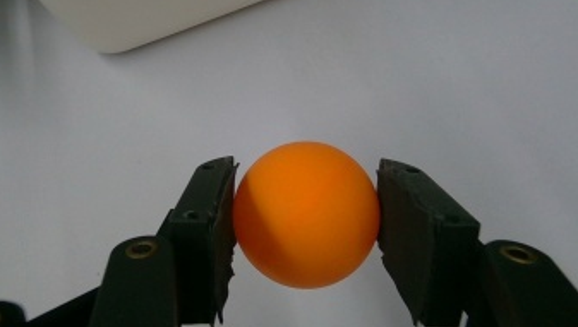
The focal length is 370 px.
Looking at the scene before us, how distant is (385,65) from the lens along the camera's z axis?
10.23 inches

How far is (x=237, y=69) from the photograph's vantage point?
0.27 meters

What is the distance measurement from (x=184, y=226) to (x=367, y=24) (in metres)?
0.24

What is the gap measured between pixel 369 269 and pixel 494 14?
20.4 centimetres

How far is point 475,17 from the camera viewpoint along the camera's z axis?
27.1 cm

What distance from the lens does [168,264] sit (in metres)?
0.06

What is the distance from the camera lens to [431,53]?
262 millimetres

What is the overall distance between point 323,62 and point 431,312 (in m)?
0.21

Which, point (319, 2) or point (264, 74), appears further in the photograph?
point (319, 2)

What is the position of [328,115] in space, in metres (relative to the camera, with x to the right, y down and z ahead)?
(0.026, -0.032, 0.248)

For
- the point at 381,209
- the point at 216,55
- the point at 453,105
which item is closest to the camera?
the point at 381,209

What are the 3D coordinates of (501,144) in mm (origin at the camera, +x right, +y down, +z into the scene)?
(129, -12, 234)

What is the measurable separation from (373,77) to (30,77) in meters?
0.26

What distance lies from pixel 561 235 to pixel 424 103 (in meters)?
0.11

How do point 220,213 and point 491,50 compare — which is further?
point 491,50

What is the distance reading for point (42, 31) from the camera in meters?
0.29

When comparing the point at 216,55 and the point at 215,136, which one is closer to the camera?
the point at 215,136

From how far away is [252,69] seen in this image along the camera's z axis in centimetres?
26.5

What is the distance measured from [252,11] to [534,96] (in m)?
0.20

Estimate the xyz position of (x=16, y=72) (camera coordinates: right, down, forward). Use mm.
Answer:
(-213, -71, 277)

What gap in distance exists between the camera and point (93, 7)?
22.5cm

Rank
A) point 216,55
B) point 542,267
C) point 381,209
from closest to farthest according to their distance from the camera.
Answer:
point 542,267, point 381,209, point 216,55

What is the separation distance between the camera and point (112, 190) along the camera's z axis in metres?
0.23
